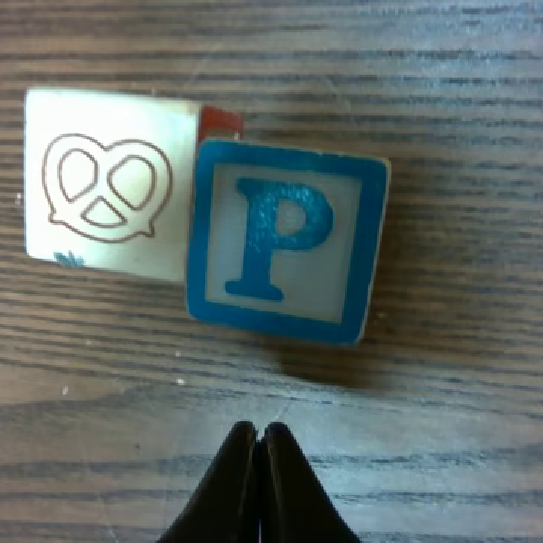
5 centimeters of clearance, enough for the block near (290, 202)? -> yes
